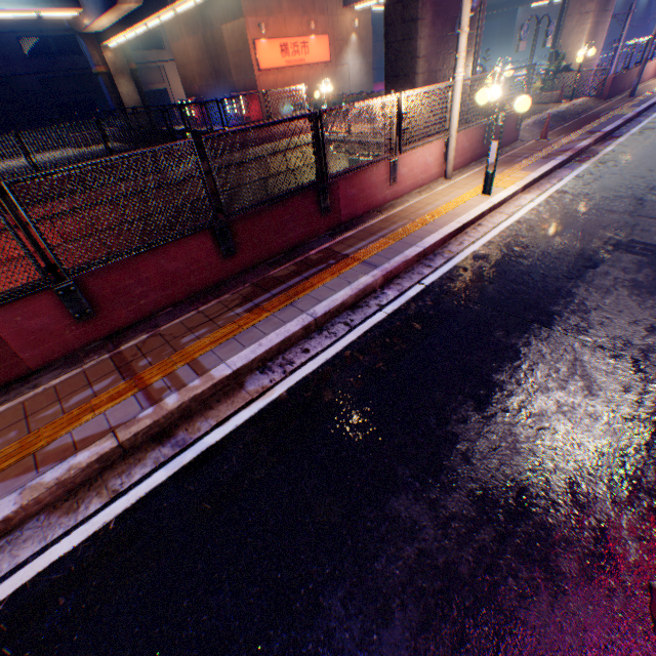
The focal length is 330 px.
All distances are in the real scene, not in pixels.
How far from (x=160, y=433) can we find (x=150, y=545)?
118 cm

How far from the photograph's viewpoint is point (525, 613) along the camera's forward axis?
2.21 meters

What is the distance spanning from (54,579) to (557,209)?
9.93 m

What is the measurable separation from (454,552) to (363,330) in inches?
112

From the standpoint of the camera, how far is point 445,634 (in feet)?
7.12

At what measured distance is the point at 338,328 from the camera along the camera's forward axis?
15.9ft

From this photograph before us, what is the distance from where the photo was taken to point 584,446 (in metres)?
3.06

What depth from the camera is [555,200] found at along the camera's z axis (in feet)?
25.6

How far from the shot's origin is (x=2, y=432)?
372 centimetres

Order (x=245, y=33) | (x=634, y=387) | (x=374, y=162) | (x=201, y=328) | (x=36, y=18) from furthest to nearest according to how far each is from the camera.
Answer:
(x=36, y=18) > (x=245, y=33) > (x=374, y=162) > (x=201, y=328) > (x=634, y=387)

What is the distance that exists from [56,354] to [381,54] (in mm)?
74883

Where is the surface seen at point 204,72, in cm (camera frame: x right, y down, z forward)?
(-997, -2065, 2648)

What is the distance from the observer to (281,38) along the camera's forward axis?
74.4 ft

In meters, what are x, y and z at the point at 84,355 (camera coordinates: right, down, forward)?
(-3.44, 0.38, 4.63)

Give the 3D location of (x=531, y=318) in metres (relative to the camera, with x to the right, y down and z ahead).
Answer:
(2.83, -0.14, 4.56)

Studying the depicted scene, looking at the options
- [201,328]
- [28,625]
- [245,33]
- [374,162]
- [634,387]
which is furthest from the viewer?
[245,33]

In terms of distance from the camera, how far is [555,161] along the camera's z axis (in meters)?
9.55

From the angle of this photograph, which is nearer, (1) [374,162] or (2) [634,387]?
(2) [634,387]

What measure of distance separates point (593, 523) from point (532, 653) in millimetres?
1080

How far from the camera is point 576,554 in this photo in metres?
2.43

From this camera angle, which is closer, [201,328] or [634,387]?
[634,387]

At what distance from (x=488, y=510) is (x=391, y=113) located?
7543 mm

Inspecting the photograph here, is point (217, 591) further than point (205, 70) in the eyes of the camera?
No
